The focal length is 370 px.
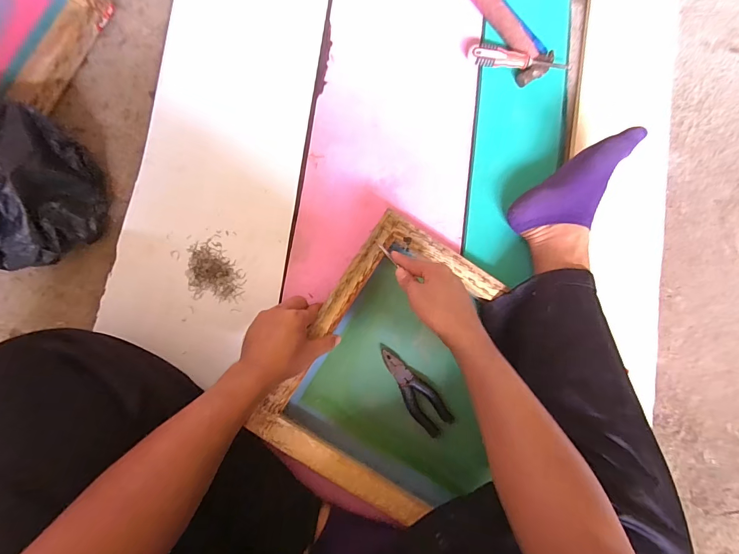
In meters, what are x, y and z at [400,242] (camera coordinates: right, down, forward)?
(0.048, -0.052, 0.569)

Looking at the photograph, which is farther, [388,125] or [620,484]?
[388,125]

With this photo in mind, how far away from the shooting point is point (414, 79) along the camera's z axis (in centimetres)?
63.7

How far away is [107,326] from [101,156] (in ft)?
0.813

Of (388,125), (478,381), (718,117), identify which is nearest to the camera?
(478,381)

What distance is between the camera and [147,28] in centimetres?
58.1

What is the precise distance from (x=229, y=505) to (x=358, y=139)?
1.778 ft

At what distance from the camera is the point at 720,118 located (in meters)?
0.728

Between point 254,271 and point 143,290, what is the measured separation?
15.3 centimetres

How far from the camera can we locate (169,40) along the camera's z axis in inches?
22.42

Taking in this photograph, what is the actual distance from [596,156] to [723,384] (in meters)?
0.478

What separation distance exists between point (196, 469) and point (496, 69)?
0.718 meters

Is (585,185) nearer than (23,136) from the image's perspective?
No

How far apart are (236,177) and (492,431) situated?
48.9 cm

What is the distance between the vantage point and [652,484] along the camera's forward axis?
402 mm

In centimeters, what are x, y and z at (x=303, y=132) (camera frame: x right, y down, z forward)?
(-10.4, -22.9, 59.4)

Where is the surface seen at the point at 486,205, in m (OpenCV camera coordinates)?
(0.196, -0.120, 0.626)

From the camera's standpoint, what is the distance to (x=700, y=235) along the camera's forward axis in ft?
2.281

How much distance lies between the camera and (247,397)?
0.421 meters

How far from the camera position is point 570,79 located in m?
0.692

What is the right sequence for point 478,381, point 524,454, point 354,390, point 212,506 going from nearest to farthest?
point 524,454 → point 478,381 → point 212,506 → point 354,390

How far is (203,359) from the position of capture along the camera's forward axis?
53.5cm

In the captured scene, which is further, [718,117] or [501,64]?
[718,117]
